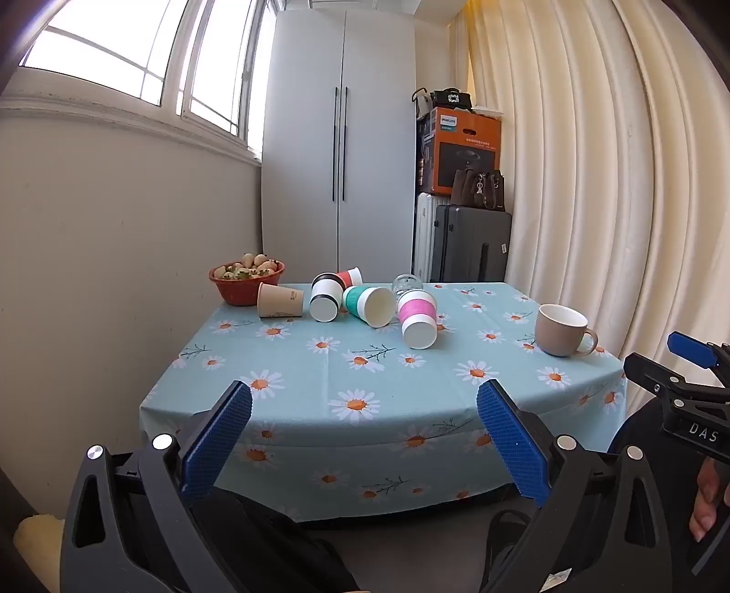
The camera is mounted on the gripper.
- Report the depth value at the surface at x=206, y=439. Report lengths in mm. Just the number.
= 69
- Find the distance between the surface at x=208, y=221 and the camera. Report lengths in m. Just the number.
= 1.012
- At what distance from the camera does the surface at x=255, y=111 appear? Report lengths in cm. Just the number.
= 142.1
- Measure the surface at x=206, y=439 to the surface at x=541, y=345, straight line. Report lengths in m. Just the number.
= 0.511
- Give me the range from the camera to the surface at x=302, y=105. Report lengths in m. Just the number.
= 1.457
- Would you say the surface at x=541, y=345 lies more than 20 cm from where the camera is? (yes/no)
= yes
